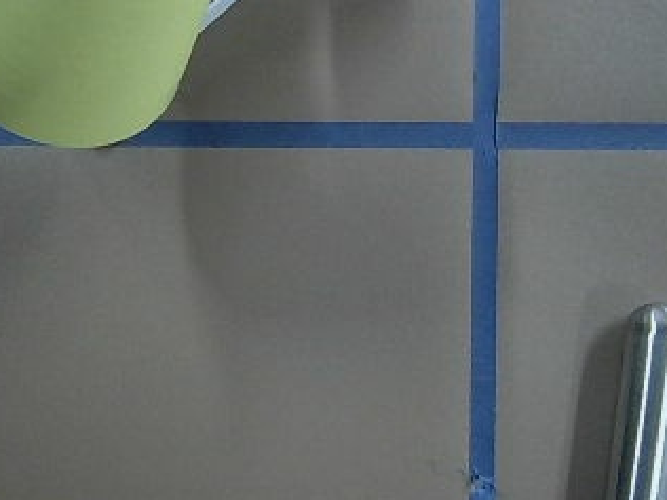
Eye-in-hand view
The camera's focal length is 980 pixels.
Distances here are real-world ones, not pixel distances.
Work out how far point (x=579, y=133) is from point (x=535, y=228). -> 4.0 centimetres
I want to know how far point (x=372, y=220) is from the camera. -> 37.7 centimetres
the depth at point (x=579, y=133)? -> 37.9 centimetres
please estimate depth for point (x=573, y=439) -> 37.6 centimetres
